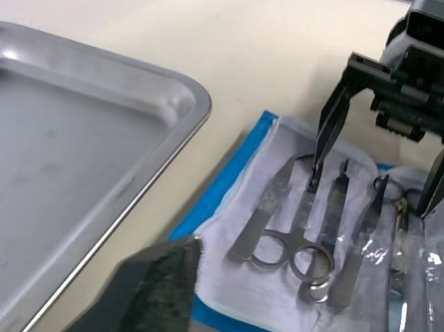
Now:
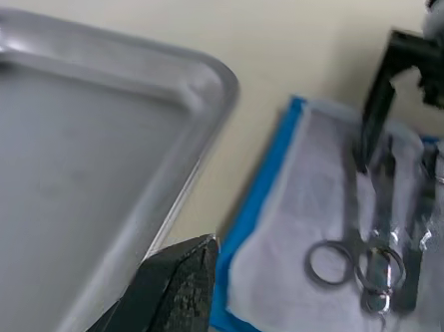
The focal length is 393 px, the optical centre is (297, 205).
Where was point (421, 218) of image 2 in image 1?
[366, 229]
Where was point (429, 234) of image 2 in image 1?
[371, 243]
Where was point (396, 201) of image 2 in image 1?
[344, 213]
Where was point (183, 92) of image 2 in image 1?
[161, 107]
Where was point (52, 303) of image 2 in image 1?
[7, 276]
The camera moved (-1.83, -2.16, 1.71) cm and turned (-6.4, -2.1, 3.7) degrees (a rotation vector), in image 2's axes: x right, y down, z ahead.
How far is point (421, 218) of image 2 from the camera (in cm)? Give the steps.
In image 1: (366, 229)
Lens distortion: small
Without the rotation = (366, 229) rotated by (6.4, 2.1, -3.7) degrees = (381, 180)
Disparity in x = 381 - 421 = -40 px
Pixels from centre = 381 - 297 = 84 px
Depth = (focal length * move right - pixels from centre * move ahead) / disparity = (393 * (-1.83) - 84 * 1.71) / (-40) = (-719.19 - 143.64) / (-40) = -862.83 / (-40) = 21.6 cm
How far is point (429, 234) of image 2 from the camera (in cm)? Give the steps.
In image 1: (371, 243)
Lens distortion: small
Without the rotation = (371, 243) rotated by (6.4, 2.1, -3.7) degrees = (387, 194)
Disparity in x = 387 - 429 = -42 px
Pixels from centre = 387 - 297 = 90 px
Depth = (focal length * move right - pixels from centre * move ahead) / disparity = (393 * (-1.83) - 90 * 1.71) / (-42) = (-719.19 - 153.9) / (-42) = -873.09 / (-42) = 20.8 cm
